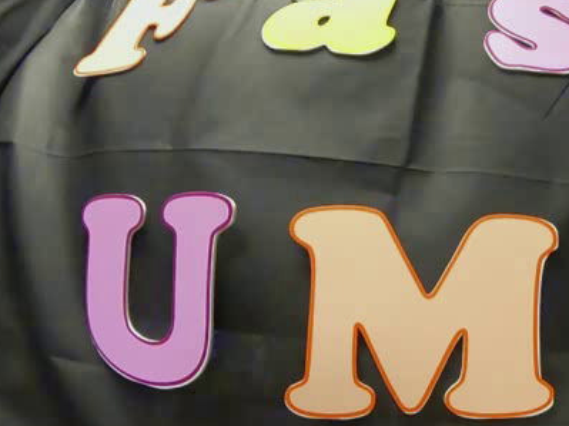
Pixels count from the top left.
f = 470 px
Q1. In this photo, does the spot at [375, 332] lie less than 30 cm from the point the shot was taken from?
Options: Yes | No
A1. No

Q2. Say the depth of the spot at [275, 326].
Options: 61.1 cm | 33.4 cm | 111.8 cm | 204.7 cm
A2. 61.1 cm

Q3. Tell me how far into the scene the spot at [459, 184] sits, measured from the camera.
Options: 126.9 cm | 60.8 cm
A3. 60.8 cm

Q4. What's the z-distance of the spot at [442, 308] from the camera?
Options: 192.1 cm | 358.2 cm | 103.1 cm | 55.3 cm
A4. 55.3 cm

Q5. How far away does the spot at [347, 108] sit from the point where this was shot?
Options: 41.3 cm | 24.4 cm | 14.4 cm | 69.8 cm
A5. 69.8 cm

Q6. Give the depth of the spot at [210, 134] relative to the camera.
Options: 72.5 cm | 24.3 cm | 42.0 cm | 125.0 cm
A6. 72.5 cm

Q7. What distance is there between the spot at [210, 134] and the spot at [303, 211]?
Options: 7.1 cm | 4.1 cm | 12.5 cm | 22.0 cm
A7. 22.0 cm

